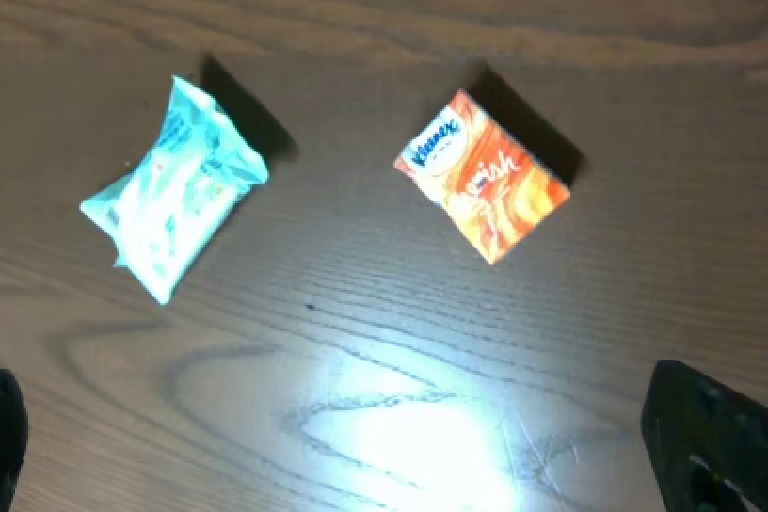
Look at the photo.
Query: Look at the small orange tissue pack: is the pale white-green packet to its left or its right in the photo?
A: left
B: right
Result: A
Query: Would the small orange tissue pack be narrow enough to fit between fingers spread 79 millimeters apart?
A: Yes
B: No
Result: A
